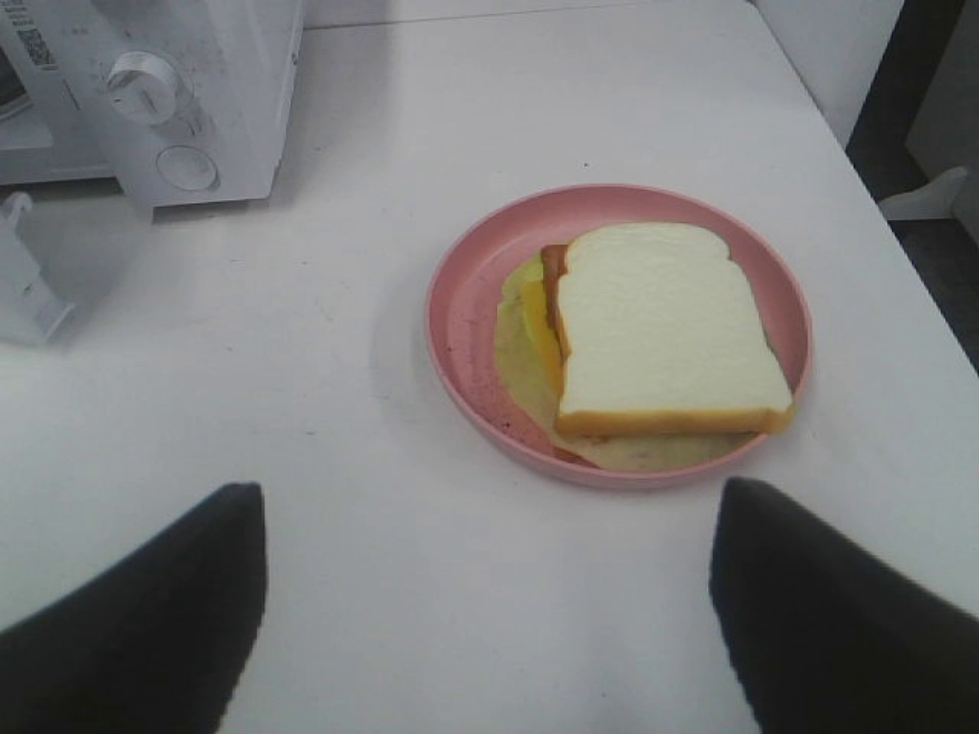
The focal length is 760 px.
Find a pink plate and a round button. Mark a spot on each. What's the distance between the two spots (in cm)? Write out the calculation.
Pink plate: at (464, 294), depth ≈ 46.1 cm
Round button: at (185, 167), depth ≈ 48.8 cm
Offset across the image ≈ 19.5 cm
Depth offset = 48.8 - 46.1 = 2.7 cm
Distance = sqrt(offset across the image^2 + depth offset^2) = sqrt(19.5^2 + 2.7^2) = 19.7 cm
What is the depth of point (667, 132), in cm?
57.2
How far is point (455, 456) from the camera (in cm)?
40.3
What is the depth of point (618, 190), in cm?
48.4
